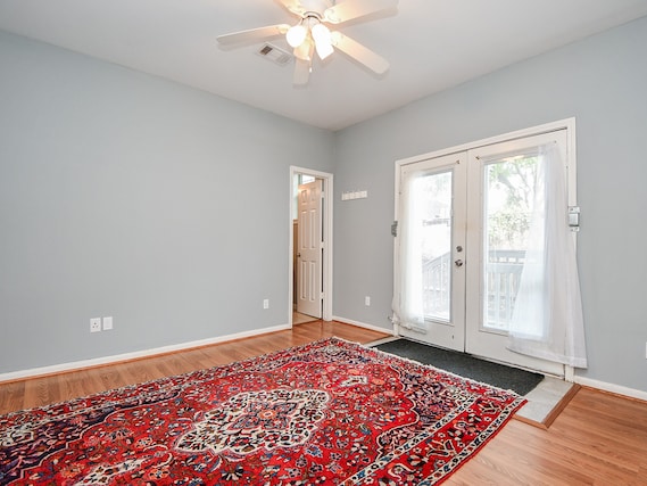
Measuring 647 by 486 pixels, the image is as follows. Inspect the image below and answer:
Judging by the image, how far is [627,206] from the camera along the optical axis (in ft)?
7.94

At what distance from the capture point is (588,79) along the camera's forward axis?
102 inches

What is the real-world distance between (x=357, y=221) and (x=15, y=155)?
11.5ft

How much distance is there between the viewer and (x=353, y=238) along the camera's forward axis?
4.59 metres

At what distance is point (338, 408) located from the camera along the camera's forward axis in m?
2.18

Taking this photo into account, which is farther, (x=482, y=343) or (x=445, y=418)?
(x=482, y=343)

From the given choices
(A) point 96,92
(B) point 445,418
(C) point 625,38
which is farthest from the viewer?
(A) point 96,92

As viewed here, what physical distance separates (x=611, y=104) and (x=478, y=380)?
2.39 m

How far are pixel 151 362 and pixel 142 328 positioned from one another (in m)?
0.35

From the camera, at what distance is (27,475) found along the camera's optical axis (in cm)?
154

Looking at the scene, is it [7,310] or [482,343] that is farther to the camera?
[482,343]

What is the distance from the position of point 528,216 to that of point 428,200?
1065 mm

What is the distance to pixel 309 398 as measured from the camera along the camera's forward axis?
2299mm

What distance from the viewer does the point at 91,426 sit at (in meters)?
1.95

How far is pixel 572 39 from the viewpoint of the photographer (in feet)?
8.65

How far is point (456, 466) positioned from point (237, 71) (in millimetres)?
3542

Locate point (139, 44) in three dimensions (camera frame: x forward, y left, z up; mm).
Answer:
(2814, 1569, 1687)

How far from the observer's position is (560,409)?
2196mm

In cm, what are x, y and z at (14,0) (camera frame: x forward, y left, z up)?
(232, 216, 169)

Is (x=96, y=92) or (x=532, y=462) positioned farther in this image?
(x=96, y=92)

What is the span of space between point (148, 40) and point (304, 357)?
10.2 ft

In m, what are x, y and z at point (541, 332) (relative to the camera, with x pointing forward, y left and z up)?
(2.73, -1.83, -0.75)

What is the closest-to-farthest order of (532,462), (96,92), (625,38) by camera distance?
1. (532,462)
2. (625,38)
3. (96,92)
